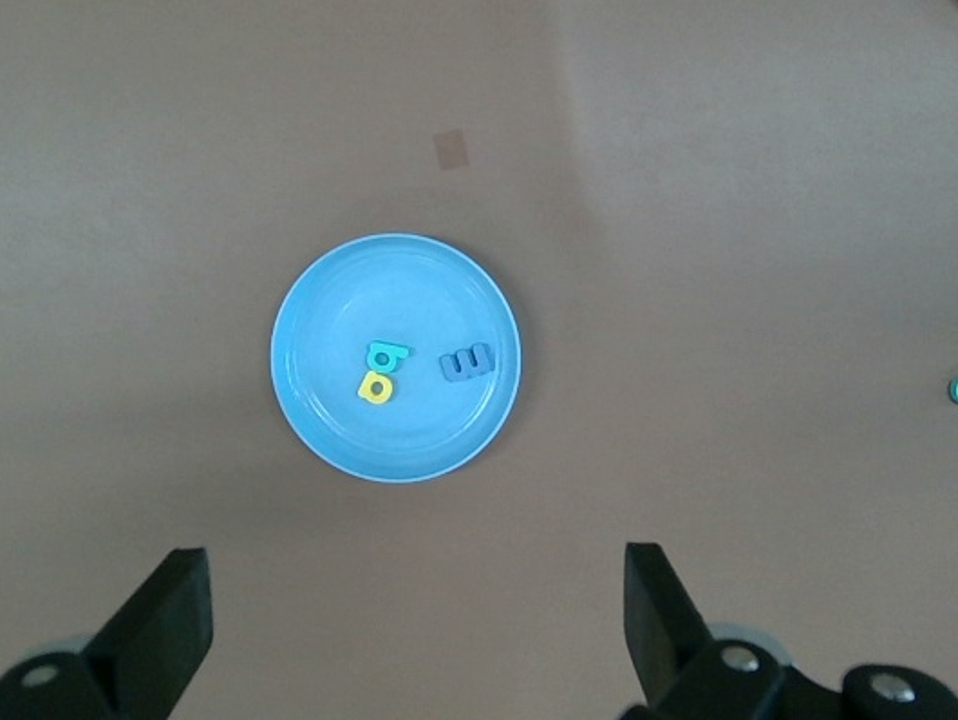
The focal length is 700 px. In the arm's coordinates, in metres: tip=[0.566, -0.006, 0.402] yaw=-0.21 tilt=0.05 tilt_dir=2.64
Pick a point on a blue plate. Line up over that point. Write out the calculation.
Blue plate: pixel (396, 359)
Going straight down, the gripper lands at: (475, 333)
Error right in the picture ≈ -0.063 m
Error up in the picture ≈ -0.018 m
Picture right, in the arm's axes = (cos(yaw), sin(yaw)) = (cos(-0.21), sin(-0.21)) = (0.978, -0.208)
Picture up, in the arm's axes = (-sin(yaw), cos(yaw)) = (0.208, 0.978)
Move = error right × picture right + error up × picture up = -0.063 × (0.978, -0.208) + (-0.018) × (0.208, 0.978) = (-0.065, -0.004) m
New position = tip + move = (0.566, -0.006) + (-0.065, -0.004) = (0.501, -0.010) m
Distance to move = √((-0.065)² + (-0.004)²) = 0.065 m
Lined up before moving (within 0.02 m)? 0.065 ≥ 0.02, so no
